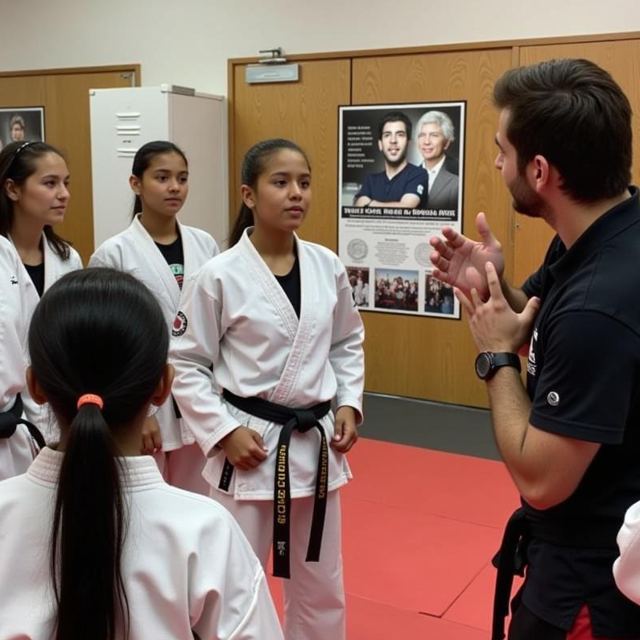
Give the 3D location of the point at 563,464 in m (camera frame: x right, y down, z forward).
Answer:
(0.38, 0.22, 1.25)

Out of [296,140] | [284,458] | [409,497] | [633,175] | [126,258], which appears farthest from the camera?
[296,140]

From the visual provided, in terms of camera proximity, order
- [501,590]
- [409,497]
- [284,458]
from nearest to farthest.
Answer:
1. [501,590]
2. [284,458]
3. [409,497]

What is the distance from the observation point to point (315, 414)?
2.09m

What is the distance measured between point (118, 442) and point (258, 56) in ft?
14.9

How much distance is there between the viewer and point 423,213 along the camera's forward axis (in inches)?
194

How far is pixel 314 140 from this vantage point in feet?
17.0

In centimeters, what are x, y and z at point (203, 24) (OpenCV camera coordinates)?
(-82, -207, 540)

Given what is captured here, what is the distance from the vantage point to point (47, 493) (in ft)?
3.55

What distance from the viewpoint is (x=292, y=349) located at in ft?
6.74

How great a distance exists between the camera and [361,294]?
5.24m

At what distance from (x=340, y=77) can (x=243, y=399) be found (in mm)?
3474

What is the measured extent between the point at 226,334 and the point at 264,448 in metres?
0.32

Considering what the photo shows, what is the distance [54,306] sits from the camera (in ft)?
3.58

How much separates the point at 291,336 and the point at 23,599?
1.11m

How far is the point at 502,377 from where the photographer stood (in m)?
1.39

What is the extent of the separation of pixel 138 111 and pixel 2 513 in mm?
4354

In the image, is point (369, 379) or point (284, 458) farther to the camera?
point (369, 379)

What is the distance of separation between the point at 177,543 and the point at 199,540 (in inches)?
1.1

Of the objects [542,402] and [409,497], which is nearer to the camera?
[542,402]

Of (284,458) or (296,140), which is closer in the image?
(284,458)

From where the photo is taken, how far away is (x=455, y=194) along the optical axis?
4818mm

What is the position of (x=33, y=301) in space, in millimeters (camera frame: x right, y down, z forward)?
(-786, -51, 2134)
